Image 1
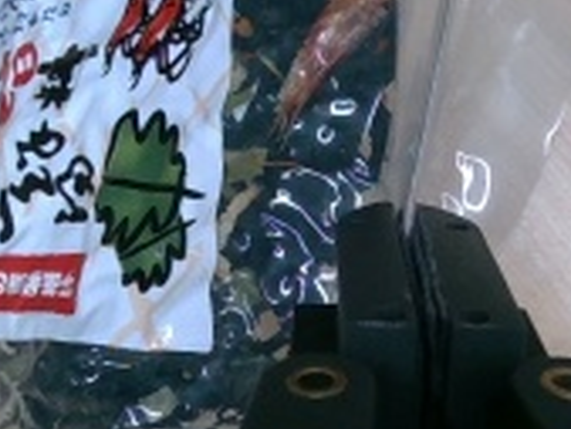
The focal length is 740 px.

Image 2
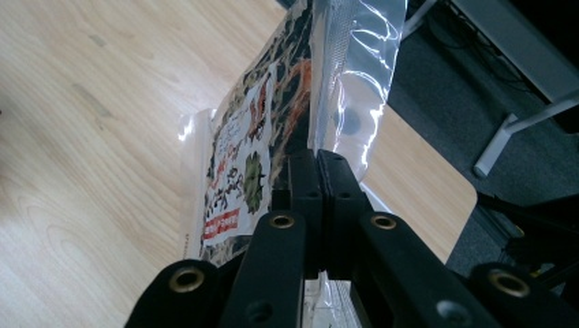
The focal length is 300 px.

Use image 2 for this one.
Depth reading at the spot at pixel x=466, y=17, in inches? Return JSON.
{"value_in": 55.0}
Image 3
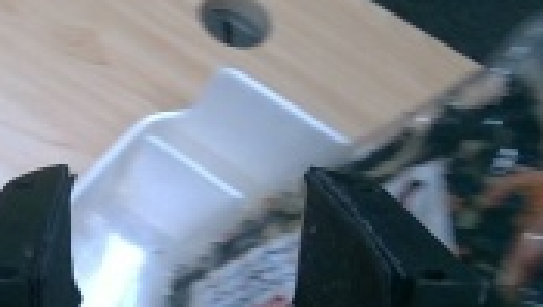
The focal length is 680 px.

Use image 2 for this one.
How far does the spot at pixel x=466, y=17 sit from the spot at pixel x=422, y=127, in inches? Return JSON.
{"value_in": 22.9}
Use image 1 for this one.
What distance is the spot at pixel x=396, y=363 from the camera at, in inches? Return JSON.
{"value_in": 3.2}
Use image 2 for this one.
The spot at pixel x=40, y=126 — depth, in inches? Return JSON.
{"value_in": 13.5}
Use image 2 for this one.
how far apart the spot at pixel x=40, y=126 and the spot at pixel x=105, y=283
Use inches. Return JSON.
{"value_in": 7.8}
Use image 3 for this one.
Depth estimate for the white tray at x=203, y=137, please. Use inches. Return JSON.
{"value_in": 13.3}
